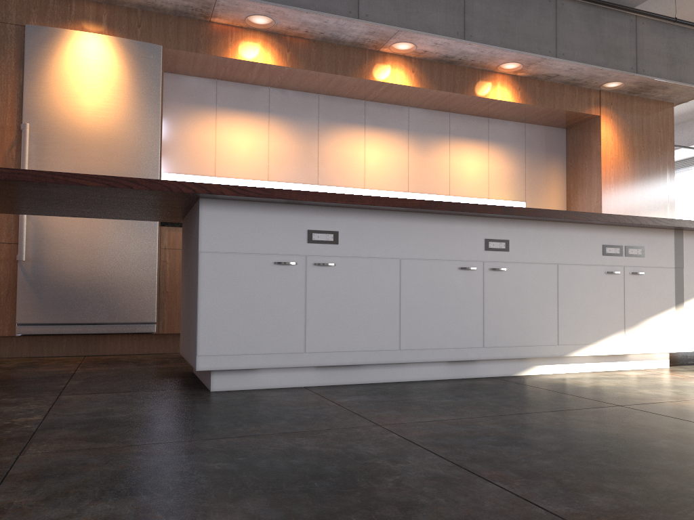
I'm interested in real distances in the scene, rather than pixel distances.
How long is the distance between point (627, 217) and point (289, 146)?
3249 millimetres

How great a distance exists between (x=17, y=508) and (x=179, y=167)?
4.41 metres

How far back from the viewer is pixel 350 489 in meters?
1.40

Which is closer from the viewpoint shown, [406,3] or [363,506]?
[363,506]

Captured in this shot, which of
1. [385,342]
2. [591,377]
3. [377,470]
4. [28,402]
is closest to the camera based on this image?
[377,470]

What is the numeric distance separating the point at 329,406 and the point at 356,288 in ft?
2.54

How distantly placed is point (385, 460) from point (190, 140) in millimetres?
4418

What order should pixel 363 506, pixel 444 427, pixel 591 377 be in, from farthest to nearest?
pixel 591 377
pixel 444 427
pixel 363 506

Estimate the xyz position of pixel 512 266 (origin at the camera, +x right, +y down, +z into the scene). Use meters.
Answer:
(0.80, -0.04, 3.45)

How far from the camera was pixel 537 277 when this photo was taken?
11.5 feet

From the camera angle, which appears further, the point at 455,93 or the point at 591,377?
the point at 455,93

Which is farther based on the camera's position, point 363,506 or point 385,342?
point 385,342

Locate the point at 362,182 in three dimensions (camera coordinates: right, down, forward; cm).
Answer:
(-10, -91, 599)

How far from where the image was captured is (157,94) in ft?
15.5

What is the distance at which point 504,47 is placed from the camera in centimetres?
545

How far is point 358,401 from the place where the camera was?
2.59 m

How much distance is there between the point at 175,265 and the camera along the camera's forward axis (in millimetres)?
4765

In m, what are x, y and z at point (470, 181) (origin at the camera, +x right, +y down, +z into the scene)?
(1.06, -0.99, 6.47)

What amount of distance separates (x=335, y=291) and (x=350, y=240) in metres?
0.28

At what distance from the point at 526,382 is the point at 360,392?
37.3 inches

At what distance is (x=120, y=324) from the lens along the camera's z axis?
4557 millimetres

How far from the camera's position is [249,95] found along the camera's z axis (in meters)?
5.59

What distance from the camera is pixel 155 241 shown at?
4675mm
